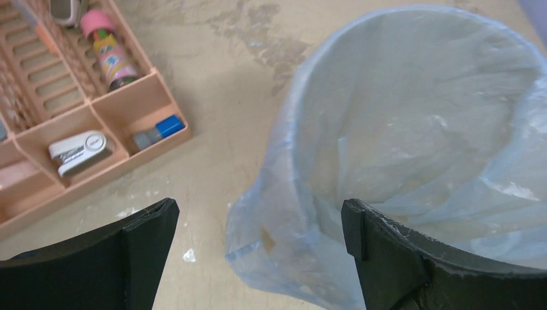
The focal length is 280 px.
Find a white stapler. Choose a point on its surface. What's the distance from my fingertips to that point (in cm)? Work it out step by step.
Where the fingertips would meet: pixel (263, 204), depth ≈ 14.8 cm
White stapler: pixel (84, 148), depth ≈ 33.1 cm
Ahead = object depth - fingertip depth = 33.1 - 14.8 = 18.3 cm
Right of the fingertips ≈ -22.5 cm
Down from the fingertips ≈ -3.6 cm
Straight-line distance = √(ahead² + right² + down²) = √(18.3² + (-22.5)² + (-3.6)²) = 29.2 cm
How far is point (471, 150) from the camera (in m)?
0.28
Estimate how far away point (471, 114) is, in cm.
27.1
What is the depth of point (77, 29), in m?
0.39
